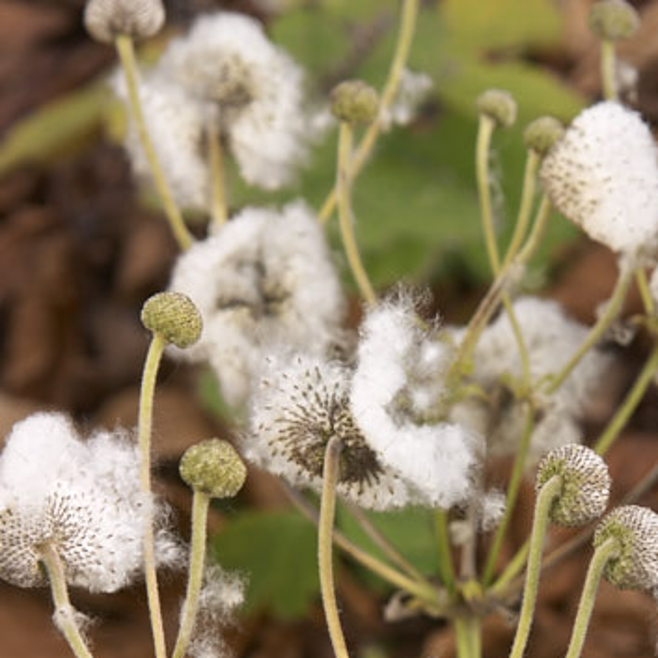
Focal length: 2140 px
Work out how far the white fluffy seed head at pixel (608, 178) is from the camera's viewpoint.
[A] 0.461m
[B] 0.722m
A

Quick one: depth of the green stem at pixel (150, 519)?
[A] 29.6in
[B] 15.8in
B

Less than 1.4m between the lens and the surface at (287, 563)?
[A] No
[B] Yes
B

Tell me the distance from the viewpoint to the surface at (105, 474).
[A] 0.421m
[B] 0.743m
A

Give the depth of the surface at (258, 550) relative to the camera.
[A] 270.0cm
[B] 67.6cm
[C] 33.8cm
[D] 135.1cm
B

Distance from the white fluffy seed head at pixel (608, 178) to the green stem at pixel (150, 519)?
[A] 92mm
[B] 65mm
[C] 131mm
C

